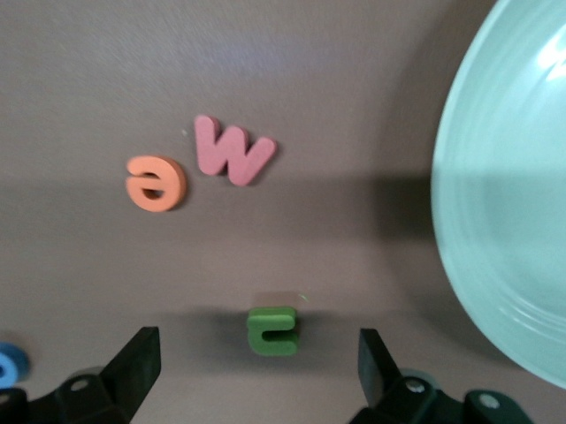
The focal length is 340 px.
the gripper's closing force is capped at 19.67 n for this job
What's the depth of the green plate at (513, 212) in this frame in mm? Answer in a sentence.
The distance from the camera to the green plate at (513, 212) is 146 mm.
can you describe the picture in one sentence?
a robot gripper is over a plain greyish surface with a few colourful foam-like letters and part of a round, shiny pale turquoise dish.
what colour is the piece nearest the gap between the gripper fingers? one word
green
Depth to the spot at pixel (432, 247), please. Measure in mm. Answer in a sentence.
The depth of the spot at pixel (432, 247) is 158 mm.
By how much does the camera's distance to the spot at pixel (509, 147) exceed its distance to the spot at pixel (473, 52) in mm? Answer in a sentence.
Along the optical axis, the spot at pixel (509, 147) is offset behind the spot at pixel (473, 52) by 26 mm.
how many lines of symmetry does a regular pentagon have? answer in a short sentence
a regular pentagon has five lines of symmetry.
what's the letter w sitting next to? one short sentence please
the w is next to an orange letter that looks like an a or an e.
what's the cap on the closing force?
19.67 n
